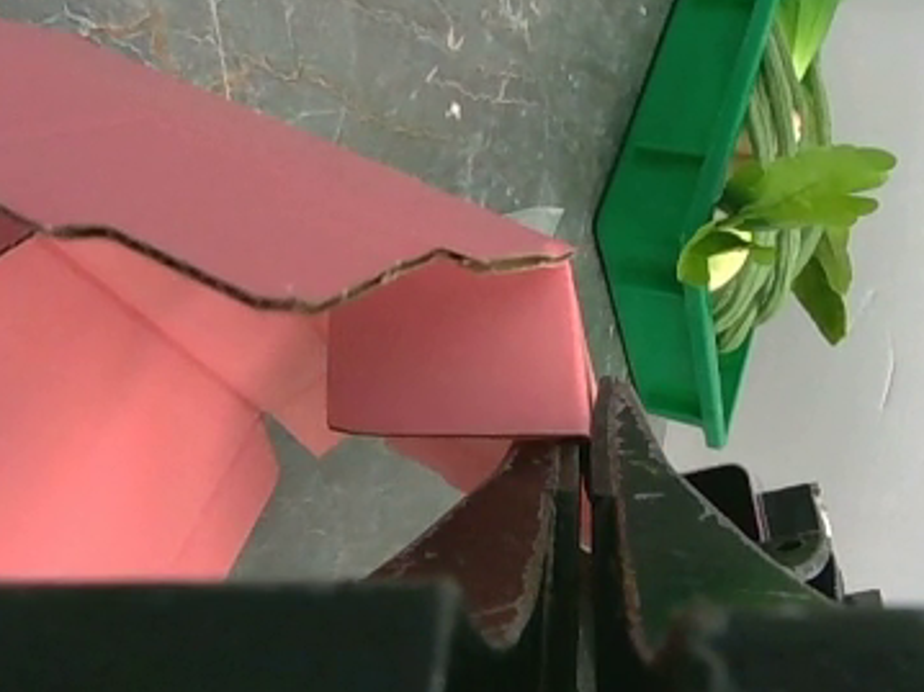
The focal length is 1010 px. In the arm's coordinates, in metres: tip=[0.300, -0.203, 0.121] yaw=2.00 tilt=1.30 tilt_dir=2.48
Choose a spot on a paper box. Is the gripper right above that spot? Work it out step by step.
Paper box: at (55, 268)
Where the gripper would land: (16, 323)
Gap right in the image ≈ 0.010 m
Gap up in the image ≈ 0.007 m
Image right, in the arm's axes = (cos(yaw), sin(yaw)) = (cos(2.00), sin(2.00)) = (-0.416, 0.909)
Image up, in the arm's axes = (-sin(yaw), cos(yaw)) = (-0.909, -0.416)
Move = gap right · image right + gap up · image up = 0.010 · (-0.416, 0.909) + 0.007 · (-0.909, -0.416) = (-0.011, 0.006) m
Target = tip + move = (0.300, -0.203) + (-0.011, 0.006) = (0.289, -0.197) m
Length of the move = √((-0.011)² + 0.006²) = 0.013 m
Lined up (within 0.02 m)? 0.013 < 0.02, so yes
